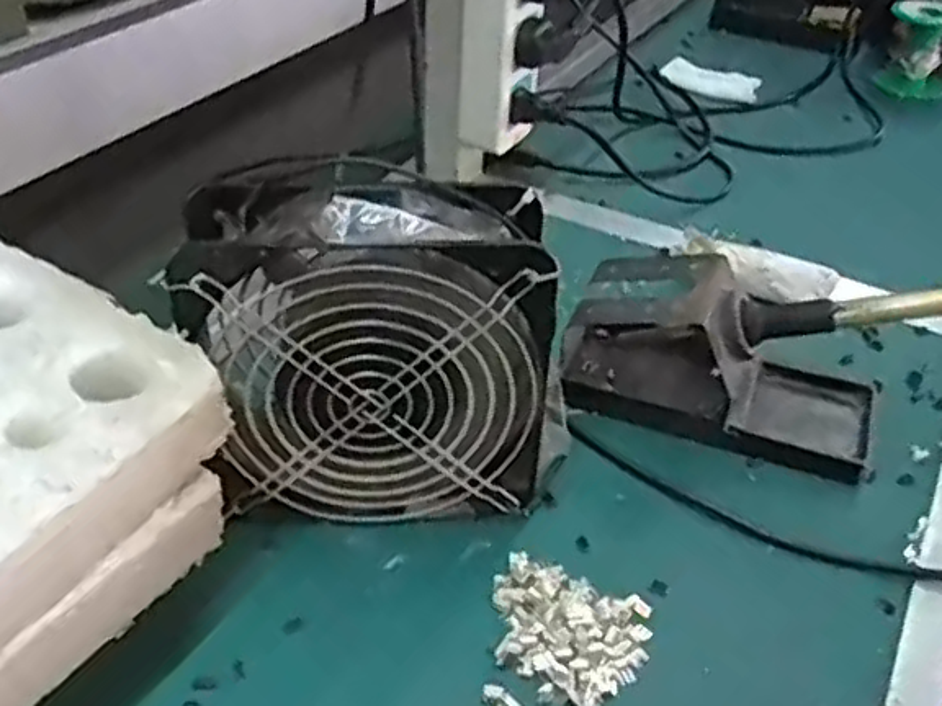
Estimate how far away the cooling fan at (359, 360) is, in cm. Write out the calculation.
Edge pixels: (159, 278), (560, 276)
Real size: about 17.4 cm
Size in the image = sqrt((560 - 159)^2 + (278 - 276)^2) = 401 px
Focal length: about 960 px
Distance = focal length * real size / size in the image = 960 * 17.4 / 401 = 41.7 cm
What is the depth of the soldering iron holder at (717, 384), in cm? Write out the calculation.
Edge pixels: (572, 314), (874, 396)
Real size: about 16.2 cm
Size in the image = sqrt((874 - 572)^2 + (396 - 314)^2) = 313 px
Distance = focal length * real size / size in the image = 960 * 16.2 / 313 = 49.7 cm
